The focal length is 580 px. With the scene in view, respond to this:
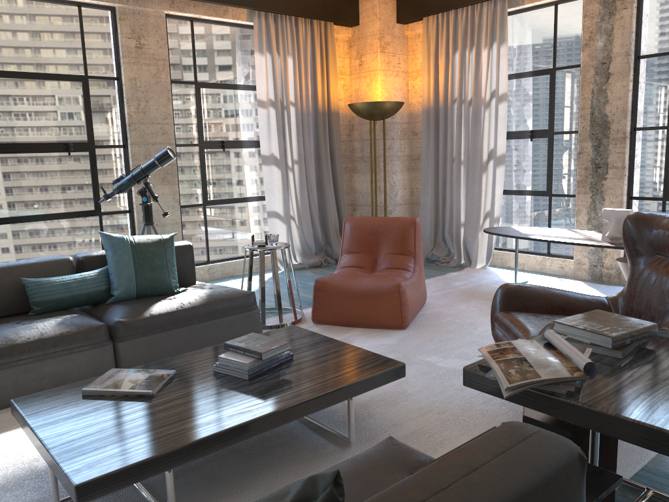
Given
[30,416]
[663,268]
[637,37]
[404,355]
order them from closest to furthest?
[30,416], [663,268], [404,355], [637,37]

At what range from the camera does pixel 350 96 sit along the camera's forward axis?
23.7 feet

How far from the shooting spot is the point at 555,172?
232 inches

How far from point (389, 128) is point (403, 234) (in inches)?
102

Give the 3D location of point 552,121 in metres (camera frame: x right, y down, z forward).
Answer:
(2.20, -1.30, 5.85)

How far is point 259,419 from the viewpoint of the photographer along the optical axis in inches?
87.5

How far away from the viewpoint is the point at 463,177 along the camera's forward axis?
6398mm

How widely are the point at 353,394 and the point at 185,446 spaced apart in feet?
2.59

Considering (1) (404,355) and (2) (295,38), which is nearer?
(1) (404,355)

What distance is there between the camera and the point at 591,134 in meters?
5.49

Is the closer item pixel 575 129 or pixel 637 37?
pixel 637 37

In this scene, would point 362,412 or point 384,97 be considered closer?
point 362,412

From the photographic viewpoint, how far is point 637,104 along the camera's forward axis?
5.22 m

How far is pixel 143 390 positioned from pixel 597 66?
492 centimetres

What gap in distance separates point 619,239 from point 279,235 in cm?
351

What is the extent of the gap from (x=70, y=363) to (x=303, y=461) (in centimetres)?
163

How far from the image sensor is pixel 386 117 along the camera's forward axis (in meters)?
6.27

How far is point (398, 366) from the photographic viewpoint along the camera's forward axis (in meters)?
2.71

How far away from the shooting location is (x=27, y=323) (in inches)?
132

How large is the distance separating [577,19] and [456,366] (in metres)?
3.88

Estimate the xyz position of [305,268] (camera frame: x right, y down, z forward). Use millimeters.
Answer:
(-334, 199, 6661)

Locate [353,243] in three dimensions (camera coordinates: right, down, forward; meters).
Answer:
(0.16, -0.06, 4.90)

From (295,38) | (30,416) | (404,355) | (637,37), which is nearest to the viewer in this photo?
(30,416)
